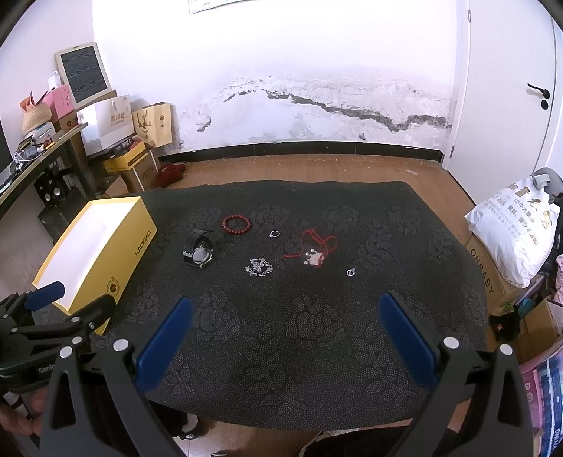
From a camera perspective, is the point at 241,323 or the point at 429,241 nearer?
the point at 241,323

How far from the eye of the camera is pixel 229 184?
64.5 centimetres

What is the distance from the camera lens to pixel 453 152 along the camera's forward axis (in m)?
1.351

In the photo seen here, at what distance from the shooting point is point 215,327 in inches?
13.34

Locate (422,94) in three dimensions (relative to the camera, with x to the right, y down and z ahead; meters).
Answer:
(1.060, -1.023, 1.251)

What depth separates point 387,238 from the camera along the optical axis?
17.69 inches

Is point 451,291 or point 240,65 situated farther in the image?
point 240,65

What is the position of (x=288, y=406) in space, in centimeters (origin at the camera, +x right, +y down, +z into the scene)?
(0.8, 24.3, 24.1)

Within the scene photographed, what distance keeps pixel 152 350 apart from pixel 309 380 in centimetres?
27.5

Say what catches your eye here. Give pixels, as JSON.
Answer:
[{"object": "white door", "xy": [508, 82]}, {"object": "white sack", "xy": [516, 227]}]

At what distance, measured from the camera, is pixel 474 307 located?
296 mm

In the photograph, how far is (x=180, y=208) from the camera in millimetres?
582

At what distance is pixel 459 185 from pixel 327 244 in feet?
5.258

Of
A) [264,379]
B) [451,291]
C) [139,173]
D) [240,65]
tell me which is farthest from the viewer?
[139,173]

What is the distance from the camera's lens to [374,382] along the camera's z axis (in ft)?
0.822

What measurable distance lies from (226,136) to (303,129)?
1.993 feet

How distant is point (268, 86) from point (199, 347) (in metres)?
1.598

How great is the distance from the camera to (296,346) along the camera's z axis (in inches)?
12.16
